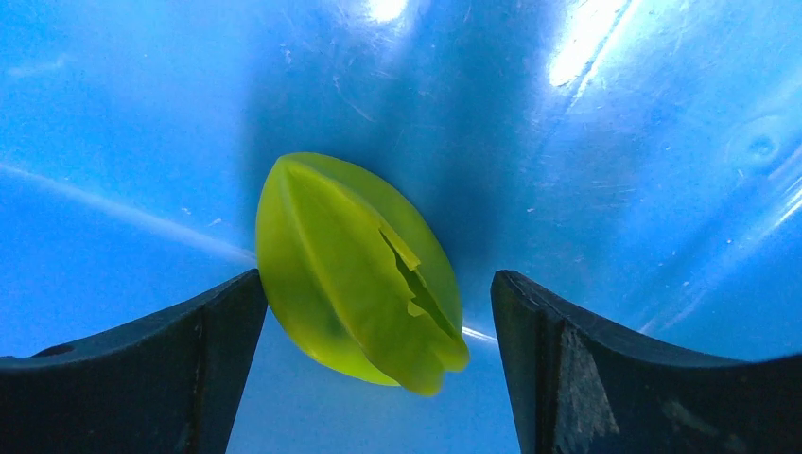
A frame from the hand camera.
The blue bin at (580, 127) is on the left or the right of the end effector?
Answer: right
Are my finger tips less than 50 millimeters off from the lime-green toy food? Reply YES or NO.
Answer: YES
How far forward until the jaws are level with the blue bin (mm)?
Answer: roughly 28 millimeters
